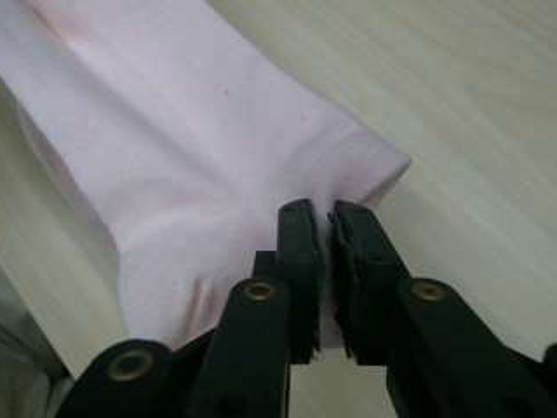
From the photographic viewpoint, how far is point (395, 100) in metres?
0.199

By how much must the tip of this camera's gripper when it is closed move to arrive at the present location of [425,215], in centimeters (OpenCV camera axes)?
(6.0, -0.3, 7.0)

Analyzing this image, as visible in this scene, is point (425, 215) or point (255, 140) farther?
point (425, 215)

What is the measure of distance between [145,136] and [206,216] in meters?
0.028

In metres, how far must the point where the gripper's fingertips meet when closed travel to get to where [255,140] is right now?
0.033

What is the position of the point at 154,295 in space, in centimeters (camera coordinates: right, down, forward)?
(-3.0, 2.1, 9.2)

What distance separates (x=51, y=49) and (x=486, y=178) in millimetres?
188

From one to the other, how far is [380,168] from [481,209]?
0.365 feet

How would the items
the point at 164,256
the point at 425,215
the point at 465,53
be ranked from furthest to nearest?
the point at 465,53
the point at 425,215
the point at 164,256

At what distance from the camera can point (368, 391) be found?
0.165 meters

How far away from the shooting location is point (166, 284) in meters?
0.092

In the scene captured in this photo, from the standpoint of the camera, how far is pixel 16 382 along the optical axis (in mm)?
260

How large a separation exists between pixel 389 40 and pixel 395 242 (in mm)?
114

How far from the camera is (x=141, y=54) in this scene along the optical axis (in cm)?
11.9

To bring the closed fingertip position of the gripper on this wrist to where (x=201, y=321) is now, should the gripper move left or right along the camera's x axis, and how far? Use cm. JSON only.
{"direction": "left", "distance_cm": 3.1}

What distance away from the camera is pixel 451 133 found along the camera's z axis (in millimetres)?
192

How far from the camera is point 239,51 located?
0.115 m

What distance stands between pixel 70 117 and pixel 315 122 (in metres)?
0.067

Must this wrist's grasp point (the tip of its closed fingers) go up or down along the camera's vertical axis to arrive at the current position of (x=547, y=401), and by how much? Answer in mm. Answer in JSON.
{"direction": "down", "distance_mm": 17}

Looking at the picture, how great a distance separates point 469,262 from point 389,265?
12.6cm

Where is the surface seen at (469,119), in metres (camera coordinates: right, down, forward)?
(0.099, -0.047, 0.193)

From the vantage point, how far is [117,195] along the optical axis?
0.100 metres

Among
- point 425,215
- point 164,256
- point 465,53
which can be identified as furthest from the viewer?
point 465,53

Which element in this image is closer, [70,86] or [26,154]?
[70,86]

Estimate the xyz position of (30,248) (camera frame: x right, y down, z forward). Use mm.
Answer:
(-128, 20, 198)

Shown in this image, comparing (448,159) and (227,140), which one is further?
(448,159)

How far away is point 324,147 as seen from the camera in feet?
0.315
